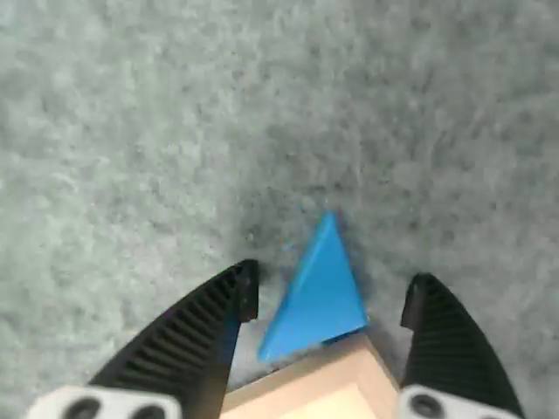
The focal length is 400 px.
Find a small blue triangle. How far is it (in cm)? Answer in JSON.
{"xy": [316, 292], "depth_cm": 12.6}
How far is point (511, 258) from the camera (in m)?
0.12
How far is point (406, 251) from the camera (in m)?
0.13
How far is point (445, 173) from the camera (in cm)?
11.9
